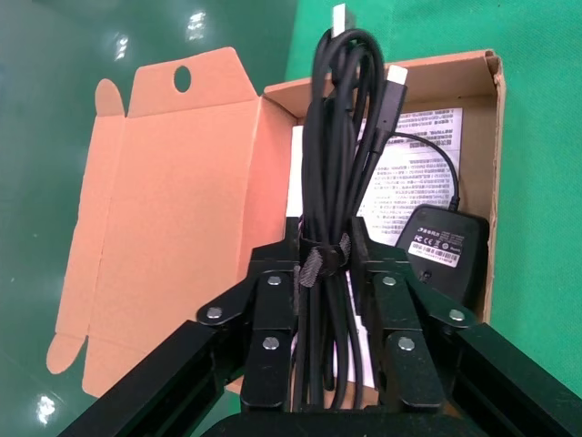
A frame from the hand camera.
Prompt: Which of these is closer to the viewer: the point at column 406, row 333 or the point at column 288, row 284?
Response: It's the point at column 406, row 333.

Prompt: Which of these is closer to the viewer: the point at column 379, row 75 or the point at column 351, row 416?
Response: It's the point at column 351, row 416.

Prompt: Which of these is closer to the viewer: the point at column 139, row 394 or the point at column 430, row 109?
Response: It's the point at column 139, row 394.

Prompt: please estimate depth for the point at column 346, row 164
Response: Depth: 14.6 cm.

